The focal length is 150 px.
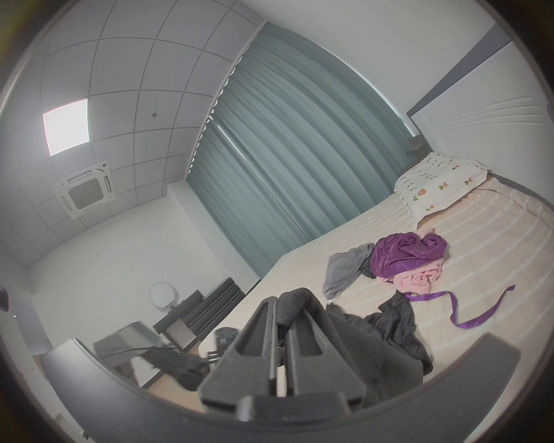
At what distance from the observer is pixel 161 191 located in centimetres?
277.6

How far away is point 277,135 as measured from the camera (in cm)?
167.6

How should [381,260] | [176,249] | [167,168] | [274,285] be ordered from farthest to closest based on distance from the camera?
[176,249] → [167,168] → [274,285] → [381,260]

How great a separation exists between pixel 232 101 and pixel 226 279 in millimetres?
3076

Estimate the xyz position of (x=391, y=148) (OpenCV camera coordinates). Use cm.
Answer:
(112.6, -71.5, 115.0)

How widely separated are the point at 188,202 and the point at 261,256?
1.94 metres

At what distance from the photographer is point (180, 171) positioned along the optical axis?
2.77 meters

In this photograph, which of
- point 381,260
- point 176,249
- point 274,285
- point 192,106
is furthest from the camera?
point 176,249

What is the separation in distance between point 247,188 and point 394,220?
1.98 metres

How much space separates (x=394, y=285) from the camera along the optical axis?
1.356 feet

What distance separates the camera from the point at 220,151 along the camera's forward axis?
2.24 metres

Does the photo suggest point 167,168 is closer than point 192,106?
No

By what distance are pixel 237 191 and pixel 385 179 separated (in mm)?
2088

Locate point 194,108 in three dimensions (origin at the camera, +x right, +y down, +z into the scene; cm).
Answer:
(-124.7, -171.4, 174.8)

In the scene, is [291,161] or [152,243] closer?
[291,161]

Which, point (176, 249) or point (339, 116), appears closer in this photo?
point (339, 116)

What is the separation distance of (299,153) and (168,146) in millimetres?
2162

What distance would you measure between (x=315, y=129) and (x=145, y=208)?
352.1 cm

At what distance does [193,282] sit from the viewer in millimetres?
2574

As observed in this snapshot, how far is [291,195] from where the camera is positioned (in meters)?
1.92

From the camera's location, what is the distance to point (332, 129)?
4.437 feet

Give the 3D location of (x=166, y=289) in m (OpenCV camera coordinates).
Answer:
(-2.035, 1.239, 2.219)

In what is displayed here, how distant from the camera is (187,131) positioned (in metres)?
2.03
